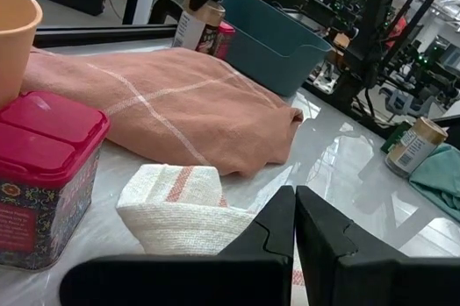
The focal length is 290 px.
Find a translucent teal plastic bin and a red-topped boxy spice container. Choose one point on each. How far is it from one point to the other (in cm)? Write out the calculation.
Translucent teal plastic bin: at (283, 65), depth ~ 47.5 cm
Red-topped boxy spice container: at (46, 131), depth ~ 14.4 cm
Difference across the image ~ 18.9 cm
Depth difference = 47.5 - 14.4 = 33.1 cm
Straight-line distance = sqrt(difference across the image**2 + depth difference**2) = sqrt(18.9**2 + 33.1**2) = 38.1 cm
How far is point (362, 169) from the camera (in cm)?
51.9
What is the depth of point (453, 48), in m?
4.069
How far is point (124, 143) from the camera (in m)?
0.252
